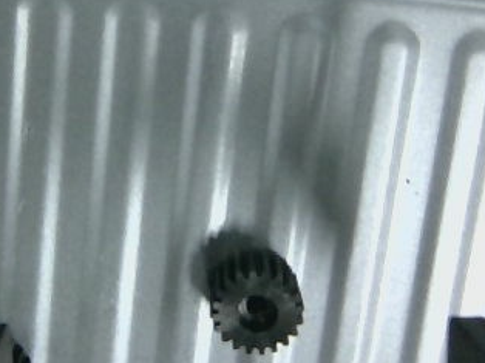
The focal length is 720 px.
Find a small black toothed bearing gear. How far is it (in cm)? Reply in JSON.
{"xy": [255, 298], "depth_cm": 17.0}
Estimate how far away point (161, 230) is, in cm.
17.6
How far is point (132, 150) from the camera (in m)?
0.173
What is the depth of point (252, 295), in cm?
16.9
